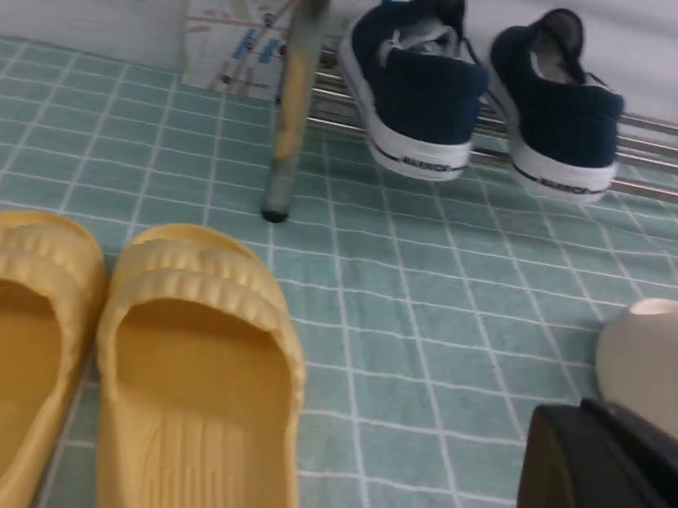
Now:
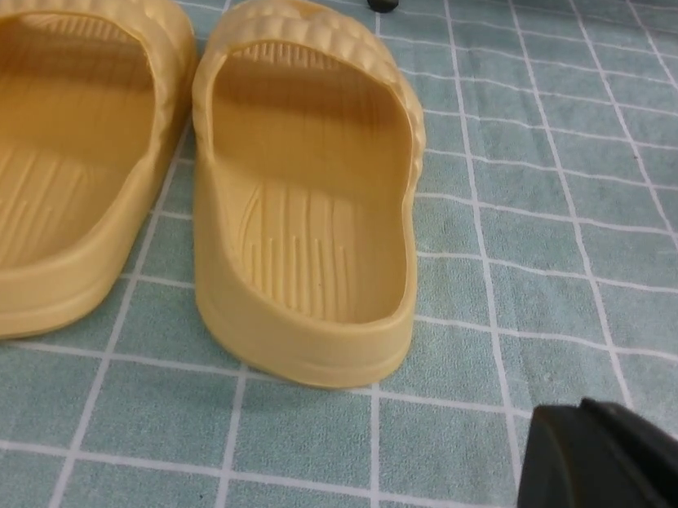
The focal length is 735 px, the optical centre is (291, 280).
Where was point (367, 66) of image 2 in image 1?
[251, 316]
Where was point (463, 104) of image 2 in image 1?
[345, 316]
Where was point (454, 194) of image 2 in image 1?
[336, 410]
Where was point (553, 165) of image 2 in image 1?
[422, 377]
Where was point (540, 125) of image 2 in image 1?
[411, 335]
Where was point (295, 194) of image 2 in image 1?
[192, 421]
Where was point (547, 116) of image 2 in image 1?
[417, 326]
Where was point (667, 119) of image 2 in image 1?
[521, 325]
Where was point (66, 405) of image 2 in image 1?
out of view
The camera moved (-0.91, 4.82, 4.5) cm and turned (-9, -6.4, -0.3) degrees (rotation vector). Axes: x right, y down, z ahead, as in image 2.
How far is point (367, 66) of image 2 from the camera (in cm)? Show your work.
In image 1: (251, 316)
Lens distortion: small
Corrected for the turn = (251, 316) rotated by (9, 6.4, 0.3) degrees = (333, 200)
Disparity in y = 200 - 66 = 134 px
Pixels from centre = 200 - 280 = -80 px
Depth = (focal length × move down - pixels from centre × move ahead) / disparity = (735 × 4.82 - (-80) × 4.5) / 134 = (3542.7 - (-360)) / 134 = 3902.7 / 134 = 29.1 cm
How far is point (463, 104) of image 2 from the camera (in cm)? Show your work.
In image 1: (345, 316)
Lens distortion: small
Corrected for the turn = (345, 316) rotated by (9, 6.4, 0.3) degrees = (429, 200)
Disparity in y = 200 - 104 = 96 px
Pixels from centre = 200 - 280 = -80 px
Depth = (focal length × move down - pixels from centre × move ahead) / disparity = (735 × 4.82 - (-80) × 4.5) / 96 = (3542.7 - (-360)) / 96 = 3902.7 / 96 = 40.7 cm
